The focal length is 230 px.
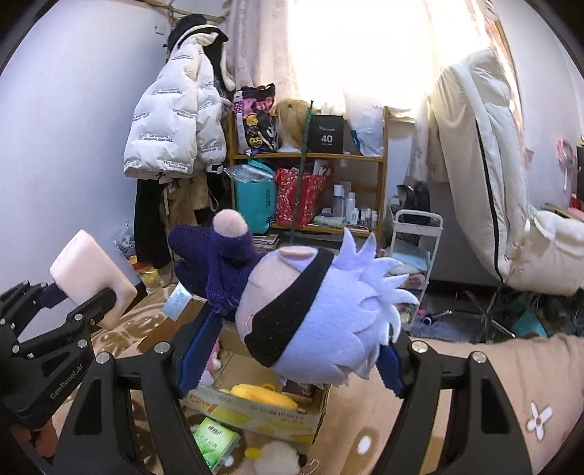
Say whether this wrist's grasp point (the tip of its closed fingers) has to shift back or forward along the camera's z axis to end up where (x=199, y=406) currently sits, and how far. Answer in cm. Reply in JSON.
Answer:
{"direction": "forward", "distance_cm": 9.3}

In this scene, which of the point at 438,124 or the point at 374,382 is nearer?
the point at 374,382

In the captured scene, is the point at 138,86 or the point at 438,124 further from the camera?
the point at 138,86

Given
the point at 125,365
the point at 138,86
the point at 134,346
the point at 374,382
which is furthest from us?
the point at 138,86

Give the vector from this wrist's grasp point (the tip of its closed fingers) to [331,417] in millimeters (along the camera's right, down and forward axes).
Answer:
(57, 215, 119)

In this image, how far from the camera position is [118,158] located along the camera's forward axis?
2.851ft

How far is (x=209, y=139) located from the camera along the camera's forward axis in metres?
0.814

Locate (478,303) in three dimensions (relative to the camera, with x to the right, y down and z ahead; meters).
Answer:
(0.975, 0.315, 0.836)

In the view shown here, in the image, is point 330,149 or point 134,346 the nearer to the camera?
point 134,346

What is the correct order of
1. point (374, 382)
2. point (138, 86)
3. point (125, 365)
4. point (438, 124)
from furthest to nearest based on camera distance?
point (138, 86) > point (438, 124) > point (374, 382) > point (125, 365)

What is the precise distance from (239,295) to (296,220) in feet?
2.945

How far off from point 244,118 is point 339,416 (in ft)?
3.308

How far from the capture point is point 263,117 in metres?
0.875

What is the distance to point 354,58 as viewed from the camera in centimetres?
76.0

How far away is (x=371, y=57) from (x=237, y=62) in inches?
27.72

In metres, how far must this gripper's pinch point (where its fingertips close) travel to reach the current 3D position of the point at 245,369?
0.276

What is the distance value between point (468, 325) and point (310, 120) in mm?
1241

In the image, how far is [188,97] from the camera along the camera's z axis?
670 millimetres

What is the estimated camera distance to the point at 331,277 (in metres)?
0.081

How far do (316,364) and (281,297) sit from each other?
1.15 inches

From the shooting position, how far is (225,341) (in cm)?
35.3

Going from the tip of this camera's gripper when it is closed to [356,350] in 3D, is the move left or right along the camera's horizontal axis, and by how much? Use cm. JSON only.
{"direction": "right", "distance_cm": 2.3}

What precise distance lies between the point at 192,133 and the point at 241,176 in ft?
0.937

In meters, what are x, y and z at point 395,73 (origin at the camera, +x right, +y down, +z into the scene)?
(0.482, -0.783, 0.741)

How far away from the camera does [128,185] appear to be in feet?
3.135

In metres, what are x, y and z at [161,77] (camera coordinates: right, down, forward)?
(-0.522, -0.666, 0.611)

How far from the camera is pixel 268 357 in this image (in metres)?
0.079
